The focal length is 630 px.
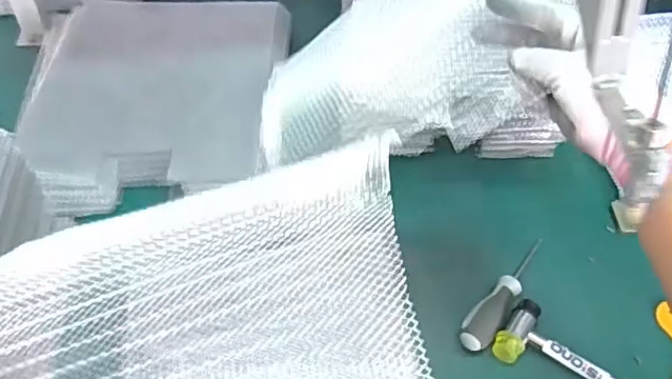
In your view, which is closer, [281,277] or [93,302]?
[93,302]

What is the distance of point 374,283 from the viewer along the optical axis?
51.1 cm

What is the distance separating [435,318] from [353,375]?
11.7 cm

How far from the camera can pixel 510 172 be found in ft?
2.323

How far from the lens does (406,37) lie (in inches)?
25.51

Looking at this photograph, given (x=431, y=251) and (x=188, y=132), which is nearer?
(x=431, y=251)

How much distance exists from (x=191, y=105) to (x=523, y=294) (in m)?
0.433

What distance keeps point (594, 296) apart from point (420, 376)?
0.220 m

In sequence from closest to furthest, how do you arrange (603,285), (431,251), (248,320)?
(248,320), (603,285), (431,251)

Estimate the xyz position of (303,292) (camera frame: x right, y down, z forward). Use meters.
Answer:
(-0.024, 0.082, 0.508)

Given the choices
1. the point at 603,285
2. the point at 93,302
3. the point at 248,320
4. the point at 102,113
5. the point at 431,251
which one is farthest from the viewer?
the point at 102,113

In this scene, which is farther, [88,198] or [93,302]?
[88,198]

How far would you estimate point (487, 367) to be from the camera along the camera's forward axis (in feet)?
1.853

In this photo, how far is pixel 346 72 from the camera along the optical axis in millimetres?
644

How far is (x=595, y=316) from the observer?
599 mm

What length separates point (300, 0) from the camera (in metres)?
1.010

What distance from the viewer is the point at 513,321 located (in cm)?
57.2

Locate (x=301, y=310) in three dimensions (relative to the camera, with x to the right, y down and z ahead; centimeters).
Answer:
(-2.6, 9.6, 50.9)

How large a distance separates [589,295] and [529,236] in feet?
0.287

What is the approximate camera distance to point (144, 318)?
1.525 feet

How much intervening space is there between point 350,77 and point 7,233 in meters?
0.329

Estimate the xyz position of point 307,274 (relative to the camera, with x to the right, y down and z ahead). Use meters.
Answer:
(-0.021, 0.068, 0.512)

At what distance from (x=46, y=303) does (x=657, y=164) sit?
366 mm
